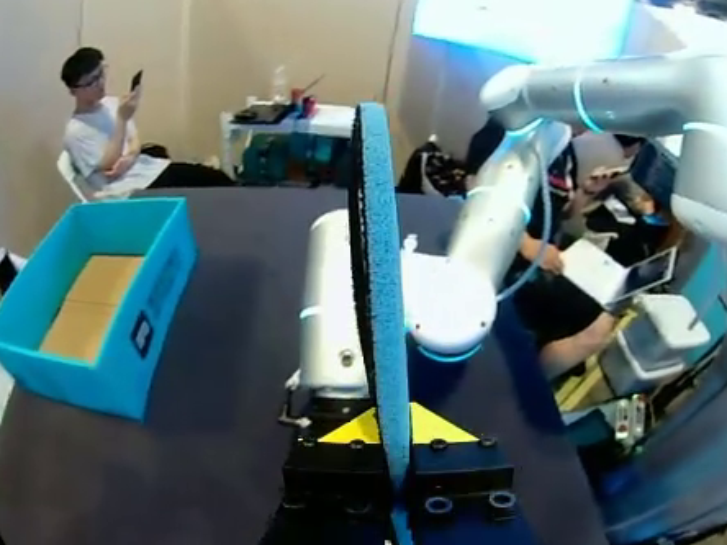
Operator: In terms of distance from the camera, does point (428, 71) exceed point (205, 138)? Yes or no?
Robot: no
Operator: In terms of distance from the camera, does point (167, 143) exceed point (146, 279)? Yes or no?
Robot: yes
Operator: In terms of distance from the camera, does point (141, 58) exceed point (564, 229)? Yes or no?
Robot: yes
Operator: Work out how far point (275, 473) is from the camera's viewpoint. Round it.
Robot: 0.4 metres, roughly.
